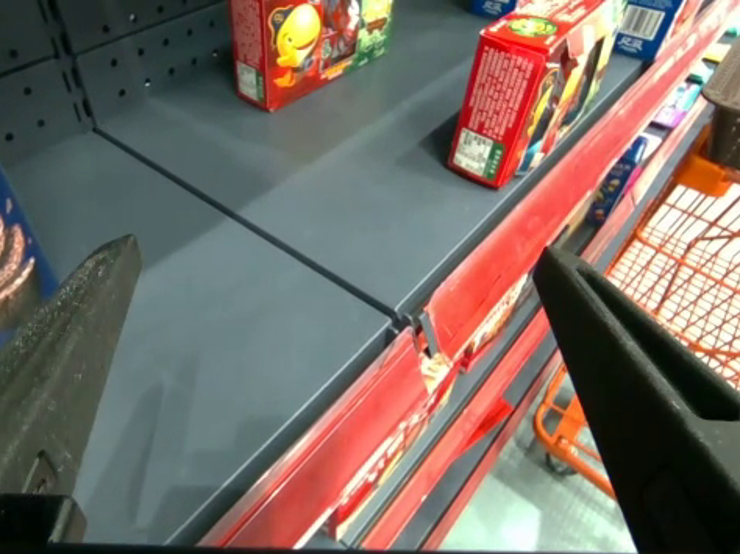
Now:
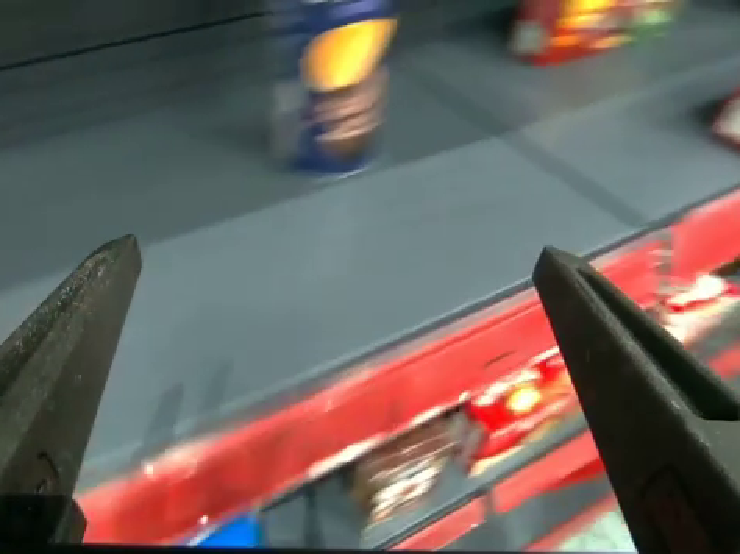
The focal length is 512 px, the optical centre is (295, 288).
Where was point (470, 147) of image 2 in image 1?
[190, 247]
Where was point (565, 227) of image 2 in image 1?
[304, 344]
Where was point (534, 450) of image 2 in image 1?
[391, 480]
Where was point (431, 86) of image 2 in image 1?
[145, 164]
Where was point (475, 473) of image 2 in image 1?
[340, 535]
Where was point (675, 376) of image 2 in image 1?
on the gripper
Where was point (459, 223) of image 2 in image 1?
[174, 378]
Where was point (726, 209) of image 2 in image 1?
[473, 263]
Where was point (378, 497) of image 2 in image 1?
out of view
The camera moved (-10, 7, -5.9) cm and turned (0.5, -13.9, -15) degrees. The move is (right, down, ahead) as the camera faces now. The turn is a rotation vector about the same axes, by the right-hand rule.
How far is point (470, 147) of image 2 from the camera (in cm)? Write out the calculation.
Same point in image 1: (190, 247)
Lens distortion: small
Corrected for the turn = (190, 247) rotated by (-0.5, 13.9, 15) degrees = (328, 243)
Disparity in x = 328 - 470 = -142 px
Pixels from centre = 328 - 295 = 33 px
Depth = (focal length * move right - pixels from centre * move ahead) / disparity = (512 * (-10) - 33 * (-5.9)) / (-142) = (-5120 - (-194.7)) / (-142) = -4925.3 / (-142) = 34.7 cm
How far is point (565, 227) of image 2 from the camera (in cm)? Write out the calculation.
Same point in image 1: (304, 344)
Lens distortion: small
Corrected for the turn = (304, 344) rotated by (-0.5, 13.9, 15) degrees = (414, 367)
Disparity in x = 414 - 565 = -151 px
Pixels from centre = 414 - 295 = 119 px
Depth = (focal length * move right - pixels from centre * move ahead) / disparity = (512 * (-10) - 119 * (-5.9)) / (-151) = (-5120 - (-702.1)) / (-151) = -4417.9 / (-151) = 29.3 cm
